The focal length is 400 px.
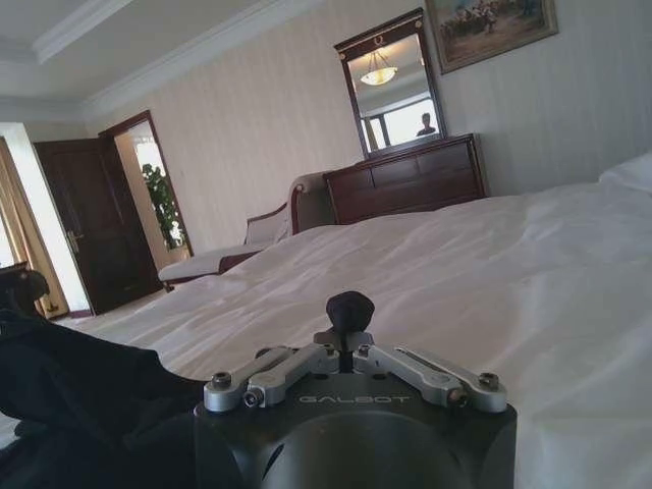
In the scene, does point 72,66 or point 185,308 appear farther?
point 72,66

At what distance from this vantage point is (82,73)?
3.895 meters

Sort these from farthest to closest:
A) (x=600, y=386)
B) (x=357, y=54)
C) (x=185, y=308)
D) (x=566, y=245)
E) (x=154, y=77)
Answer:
(x=154, y=77) > (x=357, y=54) > (x=185, y=308) > (x=566, y=245) > (x=600, y=386)

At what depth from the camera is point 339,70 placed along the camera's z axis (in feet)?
11.077

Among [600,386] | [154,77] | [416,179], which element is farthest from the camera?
[154,77]

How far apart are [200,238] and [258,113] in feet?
5.216

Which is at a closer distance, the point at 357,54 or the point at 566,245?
the point at 566,245

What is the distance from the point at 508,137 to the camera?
9.745 ft

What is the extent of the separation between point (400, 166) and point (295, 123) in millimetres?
1260

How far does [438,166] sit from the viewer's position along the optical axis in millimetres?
2775

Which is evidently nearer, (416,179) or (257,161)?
(416,179)

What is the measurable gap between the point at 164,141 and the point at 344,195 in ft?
7.963

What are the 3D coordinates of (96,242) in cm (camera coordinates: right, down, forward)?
(-254.5, -6.7, 448.1)

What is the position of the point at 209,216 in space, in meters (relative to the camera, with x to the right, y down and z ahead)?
(-1.235, -0.356, 4.395)

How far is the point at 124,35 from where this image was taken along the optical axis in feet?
10.976

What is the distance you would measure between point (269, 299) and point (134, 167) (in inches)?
193.52

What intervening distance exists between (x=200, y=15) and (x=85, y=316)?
10.985ft

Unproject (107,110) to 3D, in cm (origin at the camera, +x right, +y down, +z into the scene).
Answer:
(-252.0, -163.1, 465.6)

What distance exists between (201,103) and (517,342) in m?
4.249

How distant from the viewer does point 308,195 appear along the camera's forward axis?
3127mm

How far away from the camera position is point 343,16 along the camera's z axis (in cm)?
325.0

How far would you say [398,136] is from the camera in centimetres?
328.3

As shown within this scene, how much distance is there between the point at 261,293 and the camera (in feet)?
2.726
